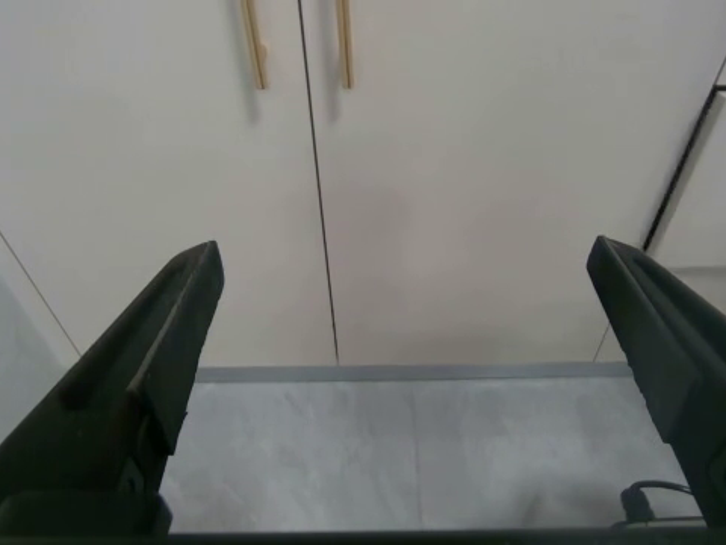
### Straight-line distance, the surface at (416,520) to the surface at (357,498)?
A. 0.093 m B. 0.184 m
A

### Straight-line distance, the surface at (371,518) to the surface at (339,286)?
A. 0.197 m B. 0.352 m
B

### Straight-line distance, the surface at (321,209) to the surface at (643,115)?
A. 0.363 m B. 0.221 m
A

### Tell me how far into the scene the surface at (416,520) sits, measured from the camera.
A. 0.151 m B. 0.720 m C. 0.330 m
B

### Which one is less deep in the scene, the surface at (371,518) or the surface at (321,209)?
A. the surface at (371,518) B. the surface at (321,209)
B

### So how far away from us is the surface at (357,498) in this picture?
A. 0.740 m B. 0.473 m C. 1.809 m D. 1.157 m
A

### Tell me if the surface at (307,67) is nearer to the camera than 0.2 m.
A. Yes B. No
B

